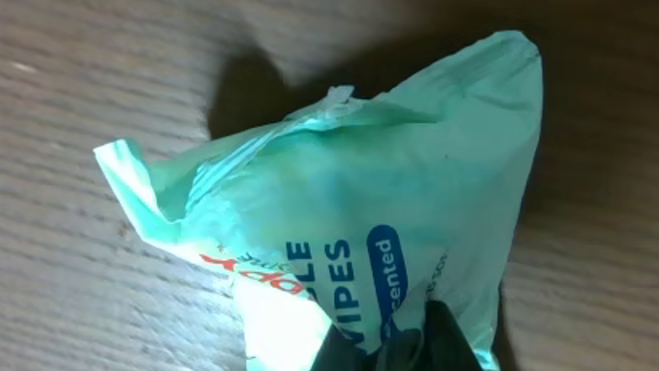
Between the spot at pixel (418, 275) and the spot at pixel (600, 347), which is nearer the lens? The spot at pixel (418, 275).
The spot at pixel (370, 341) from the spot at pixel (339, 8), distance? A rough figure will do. 6 cm.
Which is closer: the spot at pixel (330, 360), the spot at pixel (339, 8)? The spot at pixel (330, 360).
